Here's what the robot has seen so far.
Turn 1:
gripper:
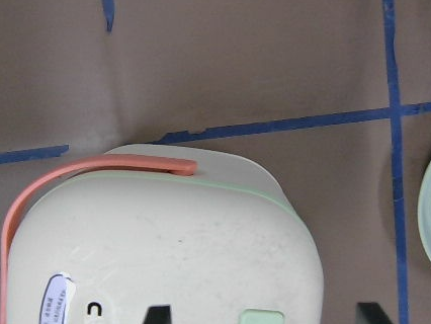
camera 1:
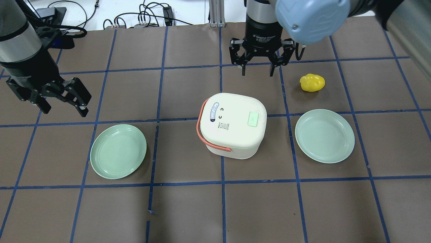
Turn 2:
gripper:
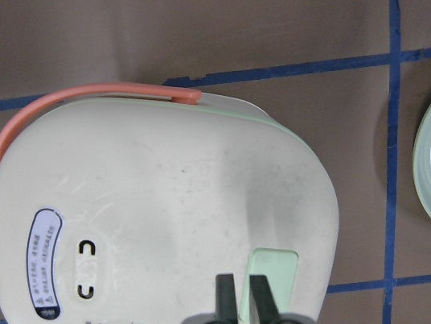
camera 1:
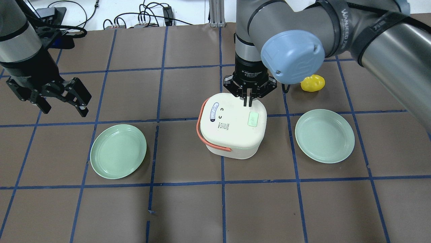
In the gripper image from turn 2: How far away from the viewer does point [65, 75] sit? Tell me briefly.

Around 33.9 centimeters.

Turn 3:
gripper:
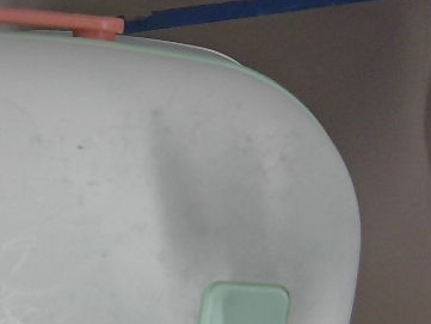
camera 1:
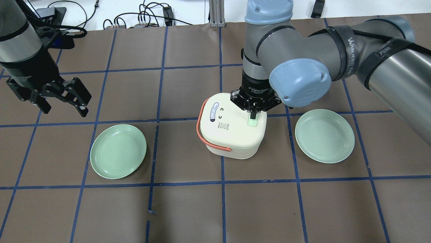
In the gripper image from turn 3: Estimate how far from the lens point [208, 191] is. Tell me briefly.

It's roughly 15.3 centimeters from the lens.

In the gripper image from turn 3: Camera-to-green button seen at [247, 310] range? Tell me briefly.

Close to 16.1 centimeters.

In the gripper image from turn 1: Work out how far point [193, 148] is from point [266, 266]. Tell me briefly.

Somewhere around 16.7 centimeters.

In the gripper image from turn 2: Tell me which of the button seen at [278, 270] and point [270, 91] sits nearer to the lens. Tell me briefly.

That would be the button seen at [278, 270].

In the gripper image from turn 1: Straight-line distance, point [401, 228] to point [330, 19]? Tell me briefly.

Just about 20.9 centimeters.

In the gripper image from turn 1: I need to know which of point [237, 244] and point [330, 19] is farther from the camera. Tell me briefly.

Point [330, 19] is farther.

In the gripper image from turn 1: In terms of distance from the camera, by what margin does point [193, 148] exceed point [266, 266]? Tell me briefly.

Around 14.4 centimeters, I think.

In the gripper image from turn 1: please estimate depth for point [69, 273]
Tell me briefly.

Maybe 25.9 centimeters.

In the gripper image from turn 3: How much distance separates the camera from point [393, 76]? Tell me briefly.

Close to 33.0 centimeters.

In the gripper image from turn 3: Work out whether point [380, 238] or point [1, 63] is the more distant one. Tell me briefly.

Point [380, 238] is further away.

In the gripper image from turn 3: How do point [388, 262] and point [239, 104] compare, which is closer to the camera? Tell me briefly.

Going with point [239, 104].

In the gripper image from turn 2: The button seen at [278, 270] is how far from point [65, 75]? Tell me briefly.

About 26.2 centimeters, straight-line.

